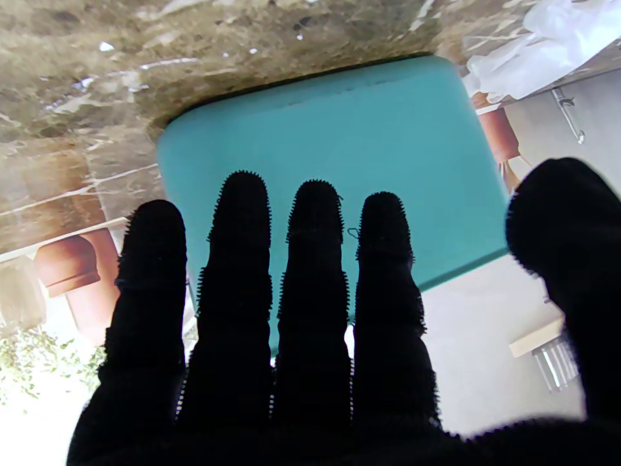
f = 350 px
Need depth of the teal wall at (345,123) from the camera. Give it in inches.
About 8.5 in from the camera.
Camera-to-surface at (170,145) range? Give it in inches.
Somewhere near 8.1 in.
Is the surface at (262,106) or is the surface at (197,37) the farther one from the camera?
I think the surface at (262,106).
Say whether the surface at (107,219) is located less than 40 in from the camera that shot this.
yes
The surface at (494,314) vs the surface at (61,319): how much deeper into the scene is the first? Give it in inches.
Just about 6.7 in.
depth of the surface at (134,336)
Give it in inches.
Somewhere near 3.5 in.
